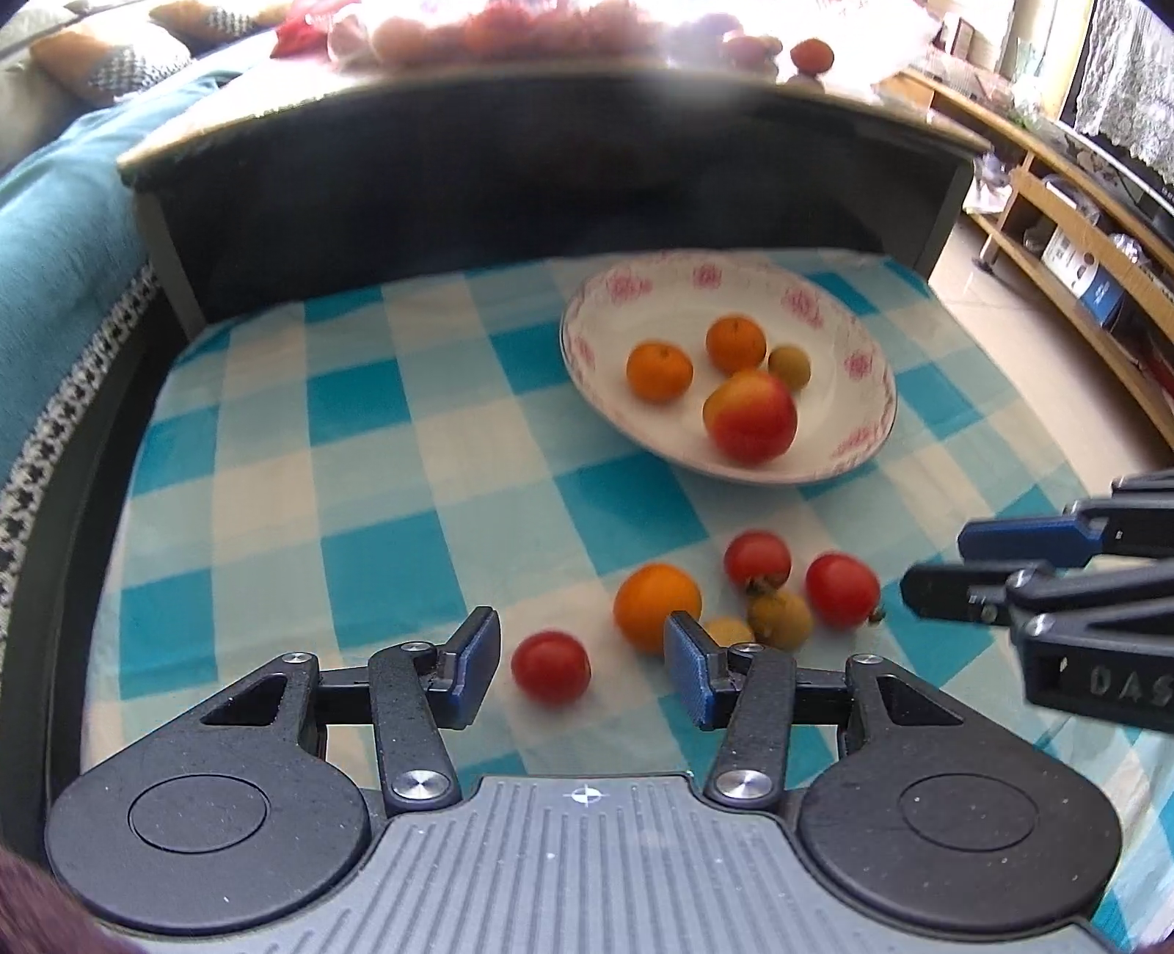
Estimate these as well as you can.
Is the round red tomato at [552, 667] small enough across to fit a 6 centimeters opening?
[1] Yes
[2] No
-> 1
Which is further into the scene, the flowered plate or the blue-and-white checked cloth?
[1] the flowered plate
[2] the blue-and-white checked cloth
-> 1
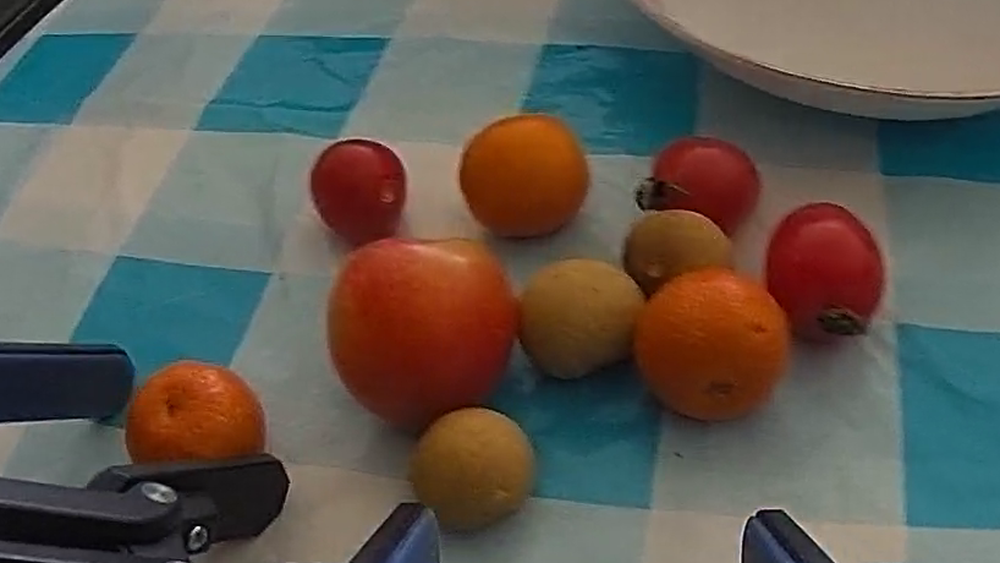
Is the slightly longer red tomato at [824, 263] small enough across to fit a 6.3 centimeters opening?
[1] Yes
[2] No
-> 1
